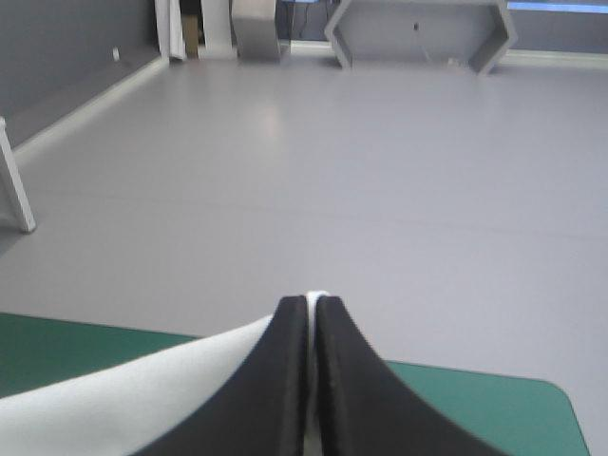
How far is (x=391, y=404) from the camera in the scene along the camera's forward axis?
0.073 metres

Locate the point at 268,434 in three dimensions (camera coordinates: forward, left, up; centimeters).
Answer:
(6.4, 0.5, -3.1)

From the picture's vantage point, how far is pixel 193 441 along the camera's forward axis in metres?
0.062

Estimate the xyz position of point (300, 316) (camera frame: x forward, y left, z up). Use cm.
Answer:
(10.7, 0.1, -2.5)

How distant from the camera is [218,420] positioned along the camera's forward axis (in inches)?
2.70

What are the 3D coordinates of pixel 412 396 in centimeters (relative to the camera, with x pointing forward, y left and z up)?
(7.5, -1.7, -3.0)

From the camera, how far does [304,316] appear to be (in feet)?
0.357

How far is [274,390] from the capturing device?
0.253 feet

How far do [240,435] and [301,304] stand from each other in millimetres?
51

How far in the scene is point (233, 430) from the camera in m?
0.065

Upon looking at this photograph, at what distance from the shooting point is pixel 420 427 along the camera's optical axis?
6.6cm

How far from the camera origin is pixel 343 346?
92 millimetres

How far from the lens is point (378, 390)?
77 millimetres

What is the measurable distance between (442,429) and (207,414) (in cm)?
3.4
